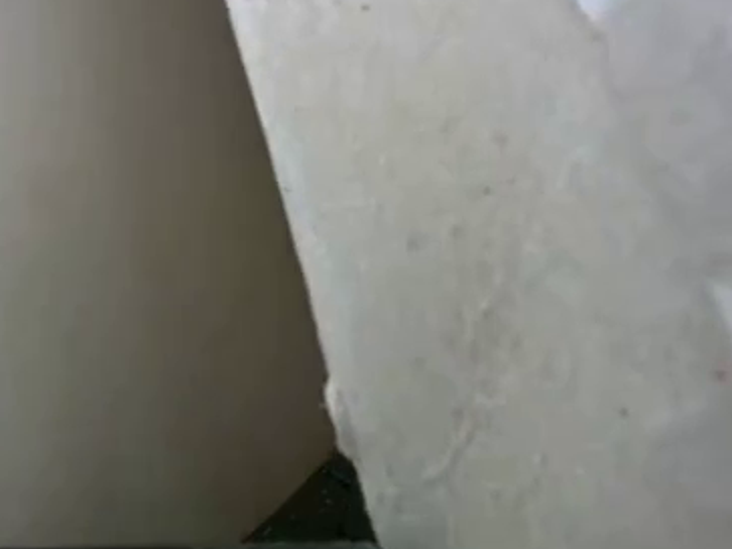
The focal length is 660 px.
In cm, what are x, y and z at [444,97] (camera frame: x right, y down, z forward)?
(0.7, -1.6, 6.2)

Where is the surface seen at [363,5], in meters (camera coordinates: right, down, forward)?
(0.000, -0.027, 0.066)

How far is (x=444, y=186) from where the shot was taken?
0.201 ft

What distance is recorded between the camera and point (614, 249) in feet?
0.180

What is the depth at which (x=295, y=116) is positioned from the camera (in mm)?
69

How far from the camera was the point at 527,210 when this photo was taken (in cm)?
5.8

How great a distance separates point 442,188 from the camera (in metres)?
0.061

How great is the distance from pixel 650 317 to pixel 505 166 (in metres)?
0.018

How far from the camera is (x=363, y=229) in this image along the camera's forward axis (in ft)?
0.213

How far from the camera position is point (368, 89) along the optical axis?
6.5 centimetres

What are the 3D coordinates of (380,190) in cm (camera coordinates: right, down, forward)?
(0.1, -0.8, 6.4)

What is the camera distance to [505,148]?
0.060 meters

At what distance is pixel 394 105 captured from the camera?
64mm
